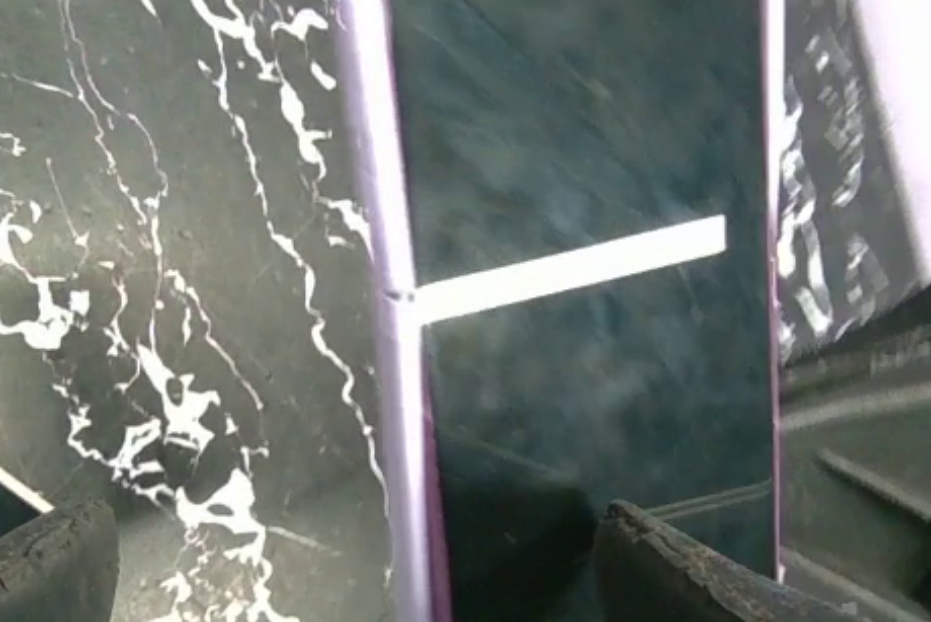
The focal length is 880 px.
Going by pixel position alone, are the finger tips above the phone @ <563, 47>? no
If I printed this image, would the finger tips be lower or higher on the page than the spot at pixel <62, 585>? higher
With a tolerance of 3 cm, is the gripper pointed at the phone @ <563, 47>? no
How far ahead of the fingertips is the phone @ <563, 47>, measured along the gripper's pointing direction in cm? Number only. 4.5
